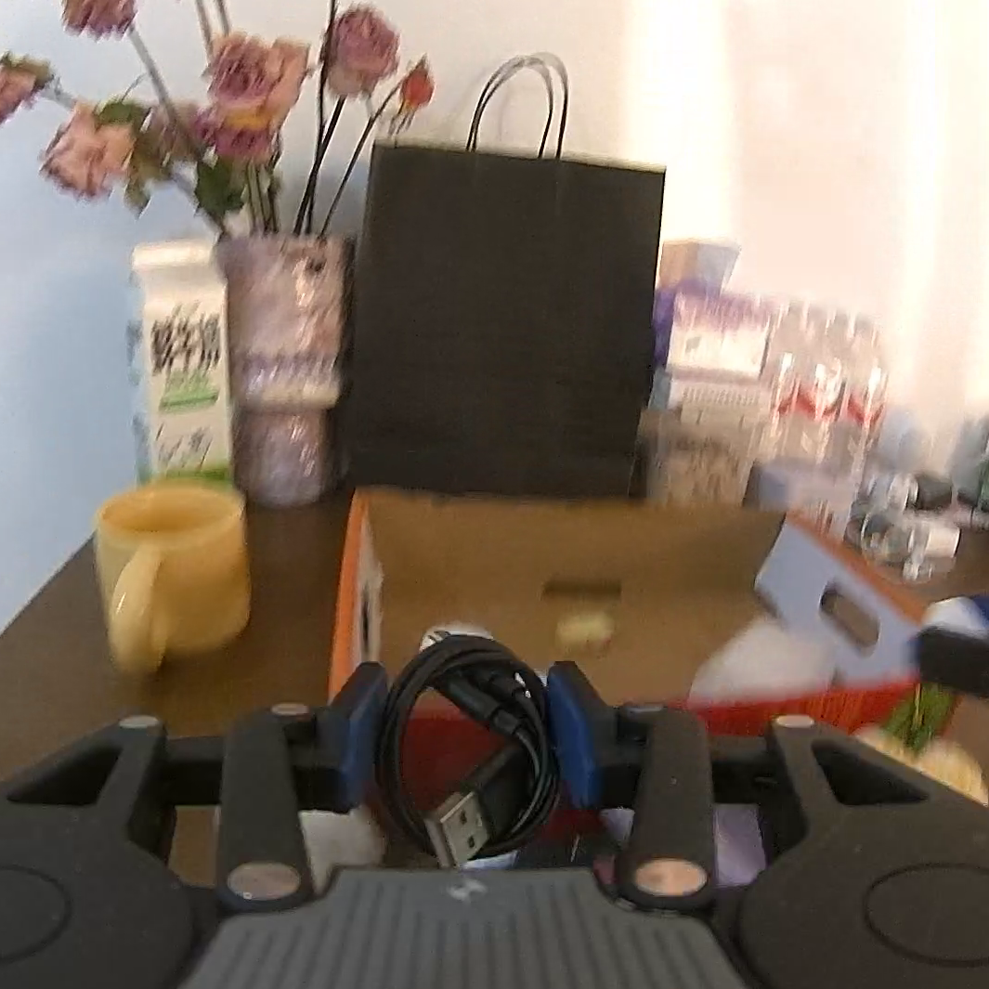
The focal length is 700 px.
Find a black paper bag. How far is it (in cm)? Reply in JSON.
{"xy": [502, 347], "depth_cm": 58.6}
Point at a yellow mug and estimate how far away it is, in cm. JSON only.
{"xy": [188, 607], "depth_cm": 37.7}
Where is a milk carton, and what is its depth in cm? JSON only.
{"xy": [177, 334], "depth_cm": 50.8}
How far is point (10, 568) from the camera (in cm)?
75.8
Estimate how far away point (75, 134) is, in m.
0.39
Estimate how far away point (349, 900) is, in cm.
5.6
